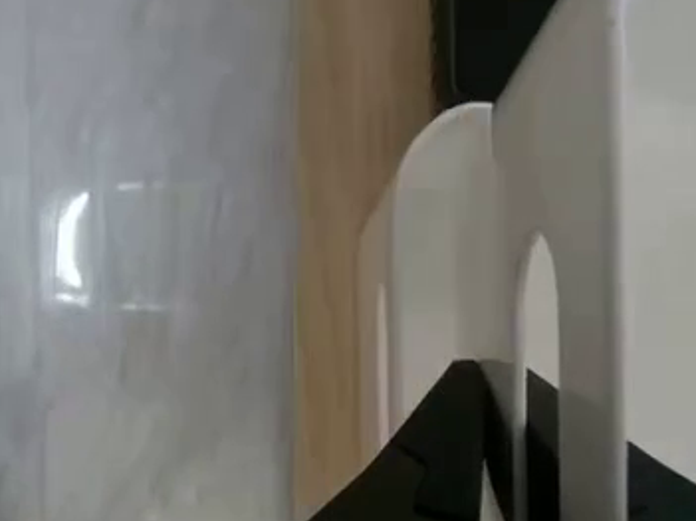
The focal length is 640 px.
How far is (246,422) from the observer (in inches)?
10.08

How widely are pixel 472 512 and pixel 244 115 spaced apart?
0.225 meters

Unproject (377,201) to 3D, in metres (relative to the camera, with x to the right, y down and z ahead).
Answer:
(0.011, -0.020, 0.221)

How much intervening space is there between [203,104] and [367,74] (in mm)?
72

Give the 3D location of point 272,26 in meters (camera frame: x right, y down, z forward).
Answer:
(-0.029, -0.092, 0.267)

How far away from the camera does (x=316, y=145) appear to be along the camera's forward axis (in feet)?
0.724

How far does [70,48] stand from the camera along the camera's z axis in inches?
10.05

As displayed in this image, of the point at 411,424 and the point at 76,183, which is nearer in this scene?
the point at 411,424

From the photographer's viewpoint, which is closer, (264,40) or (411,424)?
(411,424)

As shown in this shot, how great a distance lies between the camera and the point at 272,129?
264mm

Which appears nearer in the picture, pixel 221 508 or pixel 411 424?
pixel 411 424

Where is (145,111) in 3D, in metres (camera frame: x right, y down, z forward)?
(-0.074, -0.055, 0.258)

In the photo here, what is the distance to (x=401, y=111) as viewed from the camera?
22.4 cm

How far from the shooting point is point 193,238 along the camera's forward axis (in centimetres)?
25.7

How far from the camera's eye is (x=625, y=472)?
0.061 meters

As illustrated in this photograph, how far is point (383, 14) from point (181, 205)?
103mm

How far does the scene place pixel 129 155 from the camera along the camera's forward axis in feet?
0.840

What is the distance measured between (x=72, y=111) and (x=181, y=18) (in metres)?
0.054

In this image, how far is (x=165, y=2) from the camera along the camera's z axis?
10.28 inches

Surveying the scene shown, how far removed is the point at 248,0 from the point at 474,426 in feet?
0.757

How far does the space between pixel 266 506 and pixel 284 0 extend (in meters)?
0.200
